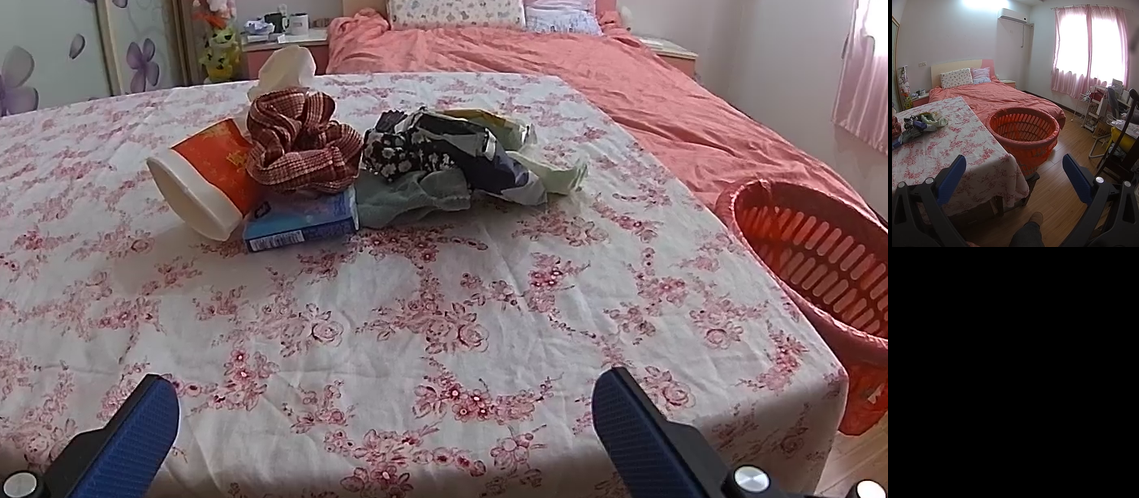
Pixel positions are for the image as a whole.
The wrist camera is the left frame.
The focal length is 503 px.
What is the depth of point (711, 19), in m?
2.552
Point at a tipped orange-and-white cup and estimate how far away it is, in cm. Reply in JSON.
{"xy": [208, 184], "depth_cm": 31.1}
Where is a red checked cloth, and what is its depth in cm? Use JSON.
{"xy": [301, 143], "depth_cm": 33.2}
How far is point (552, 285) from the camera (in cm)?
29.3
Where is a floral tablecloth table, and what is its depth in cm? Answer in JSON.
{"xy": [309, 323], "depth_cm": 26.8}
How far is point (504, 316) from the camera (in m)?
0.273
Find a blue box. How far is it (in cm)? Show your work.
Location: (301, 225)
Opposite edges: (244, 225), (357, 209)
Size in pixels = √((357 − 244)² + (225 − 209)²) = 114 px
Real size ≈ 7.6 cm
Depth = focal length × real size ÷ size in pixels = 503 × 7.6 ÷ 114 = 33.5 cm
